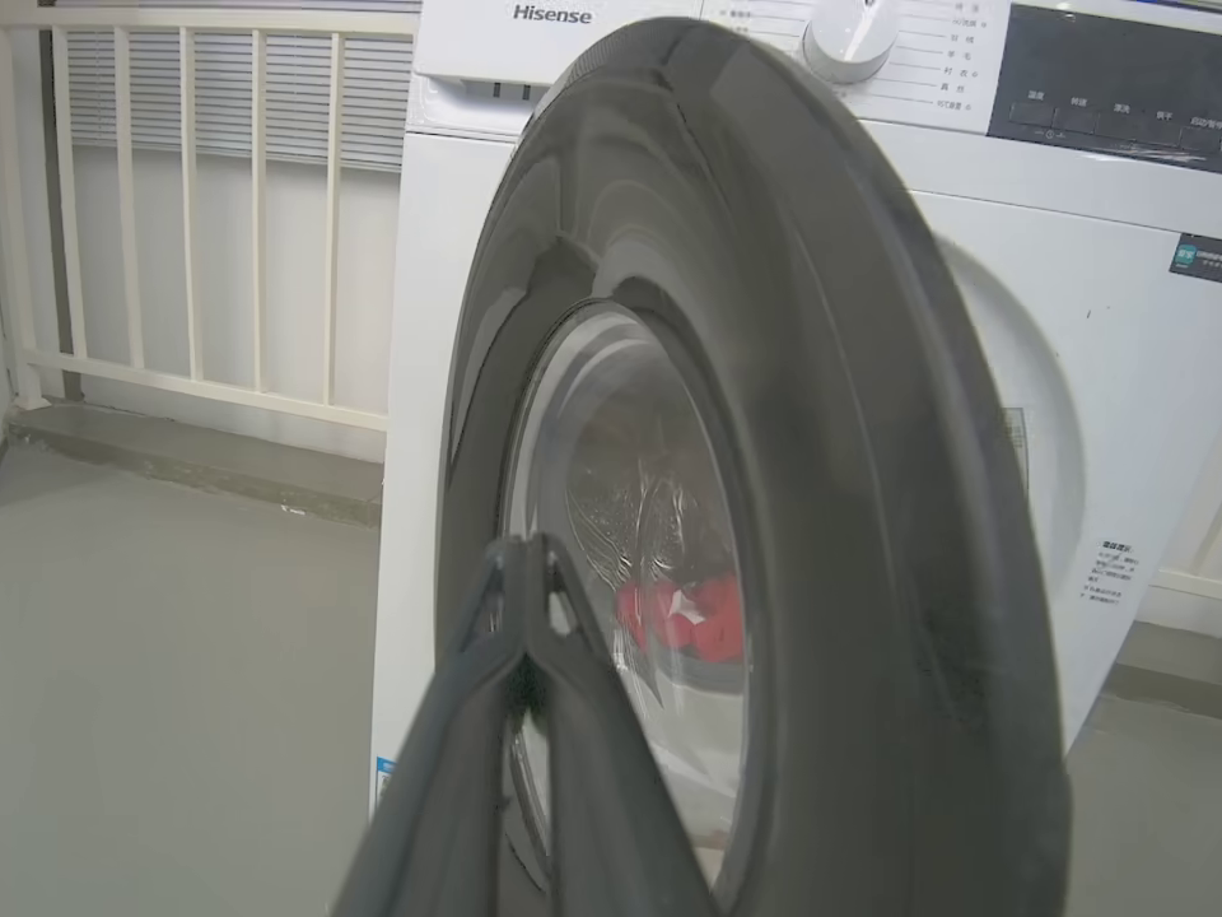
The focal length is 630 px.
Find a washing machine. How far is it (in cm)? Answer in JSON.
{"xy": [973, 173], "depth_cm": 38.2}
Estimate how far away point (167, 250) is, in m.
1.382
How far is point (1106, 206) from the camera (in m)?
0.370
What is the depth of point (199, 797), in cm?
68.7
